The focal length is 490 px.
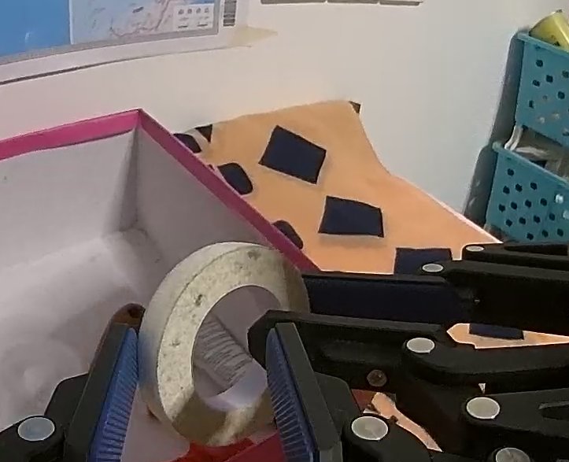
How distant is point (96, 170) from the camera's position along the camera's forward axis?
12.69 inches

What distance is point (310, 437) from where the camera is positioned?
0.082 metres

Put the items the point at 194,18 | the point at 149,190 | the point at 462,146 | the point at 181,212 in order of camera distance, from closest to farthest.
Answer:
the point at 181,212, the point at 149,190, the point at 194,18, the point at 462,146

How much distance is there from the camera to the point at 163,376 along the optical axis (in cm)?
11.4

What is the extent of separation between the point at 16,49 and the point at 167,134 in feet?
0.434

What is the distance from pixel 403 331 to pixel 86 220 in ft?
0.948

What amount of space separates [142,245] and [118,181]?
5.5cm

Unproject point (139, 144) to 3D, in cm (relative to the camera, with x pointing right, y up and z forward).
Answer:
(-10.2, 6.2, 33.0)

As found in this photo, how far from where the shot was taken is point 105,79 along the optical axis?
35.1cm

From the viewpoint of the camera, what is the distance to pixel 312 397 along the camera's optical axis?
0.302 ft

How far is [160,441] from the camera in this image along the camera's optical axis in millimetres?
245

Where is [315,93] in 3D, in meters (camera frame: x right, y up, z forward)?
(0.037, 0.148, 0.510)

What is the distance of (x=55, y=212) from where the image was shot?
0.319m

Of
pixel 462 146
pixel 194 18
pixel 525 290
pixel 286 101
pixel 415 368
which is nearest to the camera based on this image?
pixel 415 368

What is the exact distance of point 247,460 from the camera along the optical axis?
15.4cm

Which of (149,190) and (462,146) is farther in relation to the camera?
(462,146)

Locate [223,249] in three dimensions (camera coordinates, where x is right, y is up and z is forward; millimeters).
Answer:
(-16, -5, 129)

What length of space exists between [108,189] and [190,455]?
0.201m

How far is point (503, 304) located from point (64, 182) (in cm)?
28.4

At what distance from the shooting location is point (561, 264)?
0.485 feet

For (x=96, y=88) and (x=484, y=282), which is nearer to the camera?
(x=484, y=282)

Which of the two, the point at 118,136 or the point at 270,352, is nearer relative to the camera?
the point at 270,352

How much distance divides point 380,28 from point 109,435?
0.535m
